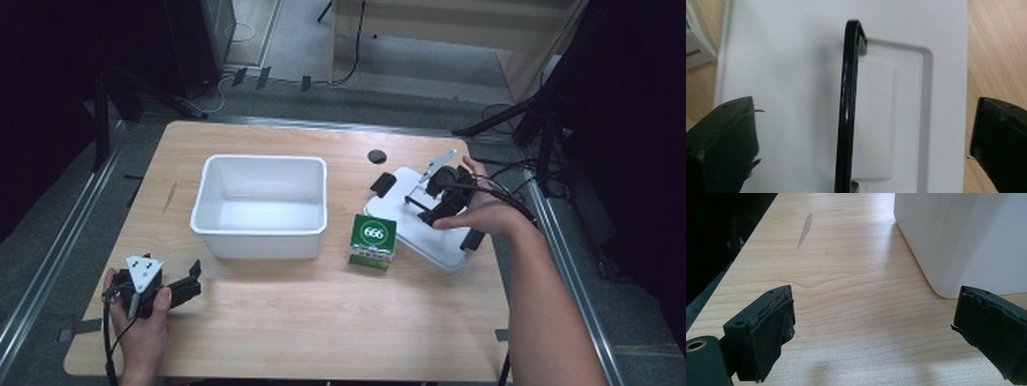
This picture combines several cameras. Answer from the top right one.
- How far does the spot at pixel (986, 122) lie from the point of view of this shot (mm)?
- Close to 88 millimetres.
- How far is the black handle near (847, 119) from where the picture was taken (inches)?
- Close to 5.2 inches.
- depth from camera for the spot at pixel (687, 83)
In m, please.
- Estimated at 0.168 metres.
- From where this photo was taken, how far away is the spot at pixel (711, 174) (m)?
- 0.063 metres.
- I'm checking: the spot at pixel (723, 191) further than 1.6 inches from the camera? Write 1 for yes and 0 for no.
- 1
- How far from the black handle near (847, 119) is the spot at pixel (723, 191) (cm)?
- About 7.2 centimetres apart.
